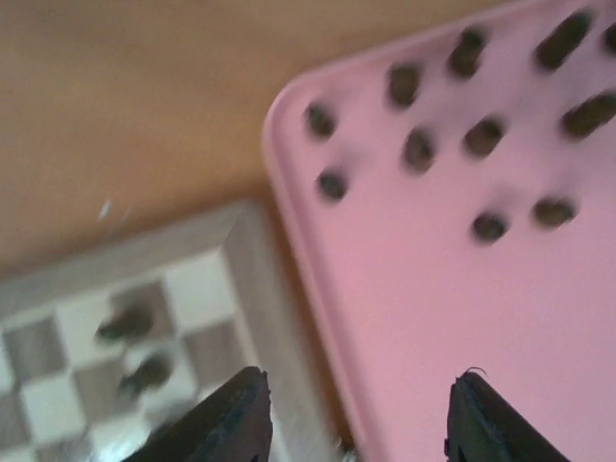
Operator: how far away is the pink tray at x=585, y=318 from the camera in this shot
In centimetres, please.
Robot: around 23.1cm
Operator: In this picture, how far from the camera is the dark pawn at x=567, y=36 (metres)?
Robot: around 0.203m
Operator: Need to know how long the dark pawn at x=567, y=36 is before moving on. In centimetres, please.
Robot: around 3.7cm
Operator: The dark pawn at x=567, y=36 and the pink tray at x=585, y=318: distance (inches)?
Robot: around 5.6in
